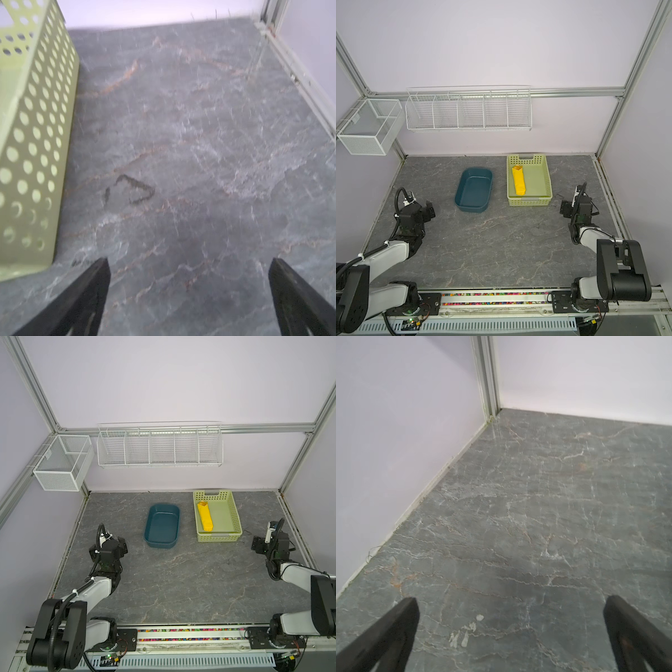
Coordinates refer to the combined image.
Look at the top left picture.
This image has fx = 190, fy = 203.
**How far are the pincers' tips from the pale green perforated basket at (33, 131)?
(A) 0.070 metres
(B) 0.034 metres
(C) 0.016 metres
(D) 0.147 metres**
D

